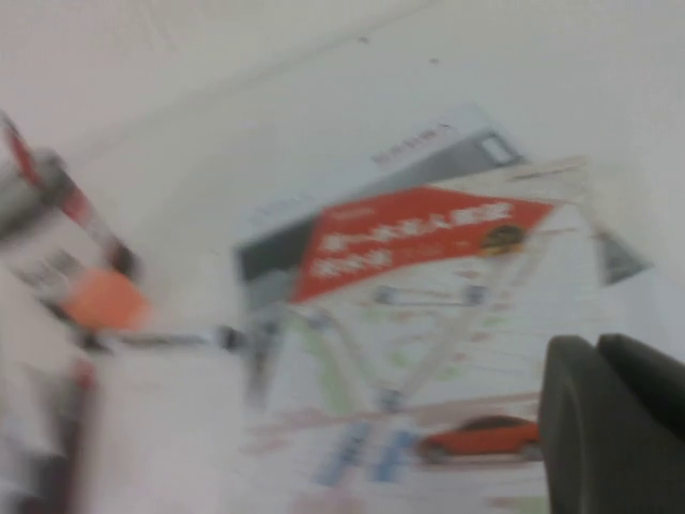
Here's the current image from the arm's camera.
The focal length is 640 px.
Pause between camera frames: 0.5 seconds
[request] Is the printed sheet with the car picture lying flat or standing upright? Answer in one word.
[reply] Flat
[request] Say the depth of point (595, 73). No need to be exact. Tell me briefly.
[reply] Estimated at 481 mm.
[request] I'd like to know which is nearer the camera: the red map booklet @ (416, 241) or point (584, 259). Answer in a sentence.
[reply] Point (584, 259) is closest.
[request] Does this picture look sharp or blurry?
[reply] The picture is blurry, with soft edges and hard-to-read print.
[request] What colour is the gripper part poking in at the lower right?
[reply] Black or very dark grey
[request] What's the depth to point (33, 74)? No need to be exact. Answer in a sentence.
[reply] Its depth is about 779 mm.
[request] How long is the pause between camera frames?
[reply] The pause between camera frames is 0.5 seconds.
